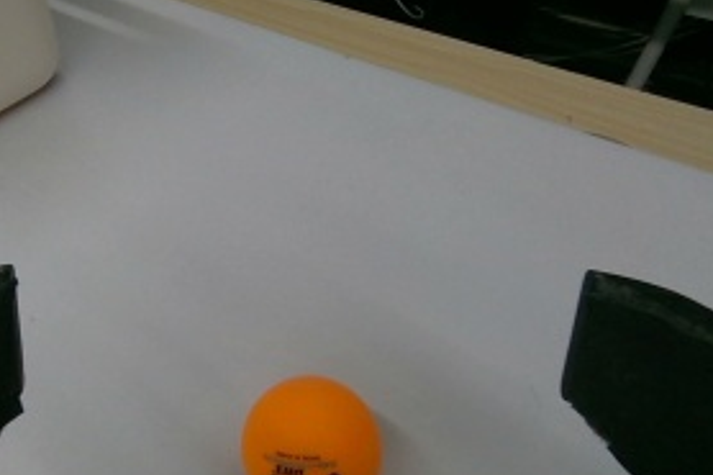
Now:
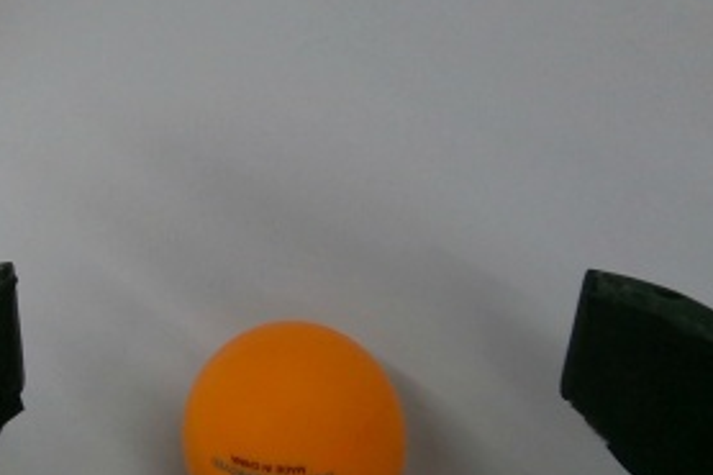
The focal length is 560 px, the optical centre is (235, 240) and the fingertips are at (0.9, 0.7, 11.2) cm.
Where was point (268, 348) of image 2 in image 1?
[296, 388]
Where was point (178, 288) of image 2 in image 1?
[228, 354]
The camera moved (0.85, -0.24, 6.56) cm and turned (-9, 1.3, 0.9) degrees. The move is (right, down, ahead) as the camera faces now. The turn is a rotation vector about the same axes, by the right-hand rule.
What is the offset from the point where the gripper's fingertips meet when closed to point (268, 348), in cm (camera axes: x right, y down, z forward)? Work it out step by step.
Same point in image 1: (296, 388)
Lens distortion: small
Corrected for the turn = (296, 388) rotated by (9, -1.3, -0.9) degrees = (283, 296)
Disparity in y = 296 - 348 = -52 px
Pixels from centre = 296 - 240 = 56 px
Depth = (focal length · move down - pixels from centre · move ahead) / disparity = (560 · (-0.24) - 56 · 6.56) / (-52) = (-134.4 - 367.36) / (-52) = -501.76 / (-52) = 9.6 cm
Right of the camera = (x - centre x) · depth / focal length = (268 - 235) · 9.6 / 560 = 0.6 cm
Down from the camera = (y - centre y) · depth / focal length = (348 - 240) · 9.6 / 560 = 1.9 cm
From the fingertips = (right, down, depth) - fingertips = (0.6, 1.9, 9.6) - (0.9, 0.7, 11.2) = (-0.3, 1.2, -1.6) cm
Is that point where the fingertips would close? yes
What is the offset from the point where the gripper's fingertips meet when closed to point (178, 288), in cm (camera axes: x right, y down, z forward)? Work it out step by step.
Same point in image 1: (228, 354)
Lens distortion: small
Corrected for the turn = (228, 354) rotated by (9, -1.3, -0.9) degrees = (217, 265)
Disparity in x = 217 - 178 = 39 px
Pixels from centre = 217 - 235 = -18 px
Depth = (focal length · move right - pixels from centre · move ahead) / disparity = (560 · 0.85 - (-18) · 6.56) / 39 = (476 - (-118.08)) / 39 = 594.08 / 39 = 15.2 cm
Right of the camera = (x - centre x) · depth / focal length = (178 - 235) · 15.2 / 560 = -1.5 cm
Down from the camera = (y - centre y) · depth / focal length = (288 - 240) · 15.2 / 560 = 1.3 cm
From the fingertips = (right, down, depth) - fingertips = (-1.5, 1.3, 15.2) - (0.9, 0.7, 11.2) = (-2.4, 0.6, 4.0) cm
Is that point where the fingertips would close? no
